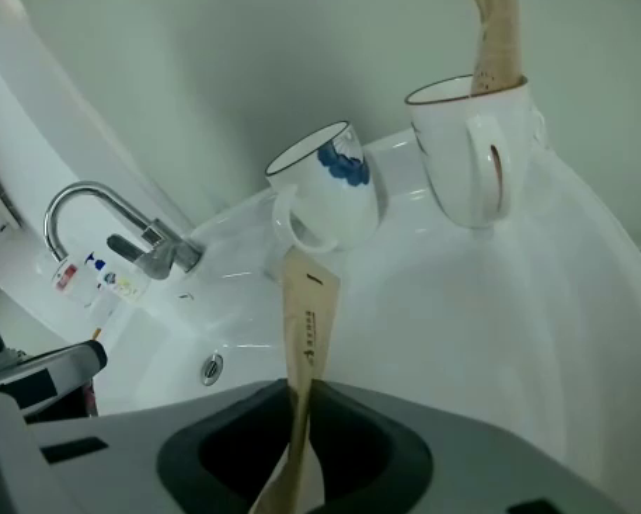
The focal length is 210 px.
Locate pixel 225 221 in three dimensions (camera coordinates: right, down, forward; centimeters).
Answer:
(-15.2, -5.9, 32.0)

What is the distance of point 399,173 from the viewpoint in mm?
196

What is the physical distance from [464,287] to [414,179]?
0.12 m

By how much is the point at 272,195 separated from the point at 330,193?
0.454ft

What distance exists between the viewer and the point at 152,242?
30.0 cm

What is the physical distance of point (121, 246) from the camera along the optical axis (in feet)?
0.75

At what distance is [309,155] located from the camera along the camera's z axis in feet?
0.43

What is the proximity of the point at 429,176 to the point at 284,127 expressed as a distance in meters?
0.29

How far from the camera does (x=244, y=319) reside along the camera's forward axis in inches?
11.98

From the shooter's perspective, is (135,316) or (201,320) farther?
(135,316)

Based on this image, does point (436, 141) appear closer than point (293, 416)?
No

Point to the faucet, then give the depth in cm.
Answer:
(159, 252), 28.1 cm

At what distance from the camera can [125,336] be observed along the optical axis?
0.41 m

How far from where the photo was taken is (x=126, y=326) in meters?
0.42

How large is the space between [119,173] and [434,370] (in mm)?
762

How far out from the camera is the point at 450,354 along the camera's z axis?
9.9 centimetres

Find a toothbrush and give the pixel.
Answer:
[305,336]

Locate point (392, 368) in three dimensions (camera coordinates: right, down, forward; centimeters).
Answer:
(4.2, 6.4, 11.1)

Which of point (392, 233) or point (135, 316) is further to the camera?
point (135, 316)
